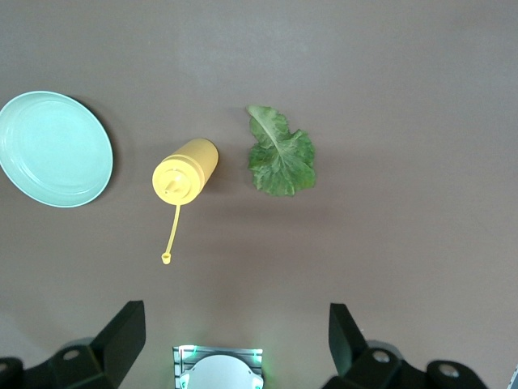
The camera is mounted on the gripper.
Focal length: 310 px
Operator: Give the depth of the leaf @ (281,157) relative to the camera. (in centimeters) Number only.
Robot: 53.7
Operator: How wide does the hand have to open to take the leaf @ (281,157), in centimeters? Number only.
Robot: 11.2
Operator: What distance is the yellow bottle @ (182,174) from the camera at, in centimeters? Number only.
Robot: 39.0
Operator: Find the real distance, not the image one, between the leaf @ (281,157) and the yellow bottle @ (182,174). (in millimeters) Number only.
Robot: 202
